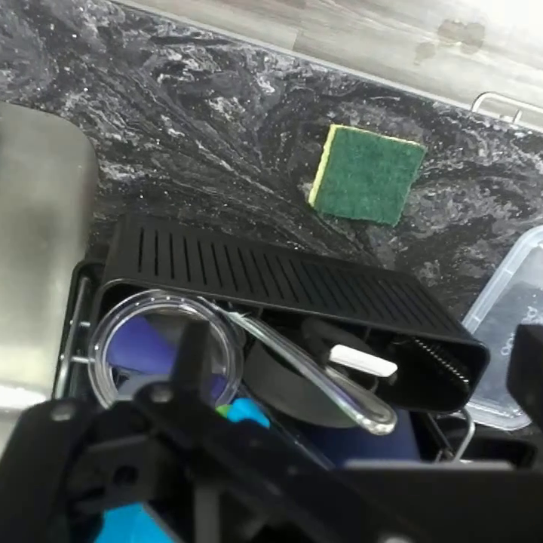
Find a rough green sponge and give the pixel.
369,177
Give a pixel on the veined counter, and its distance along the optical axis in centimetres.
210,159, 44 cm
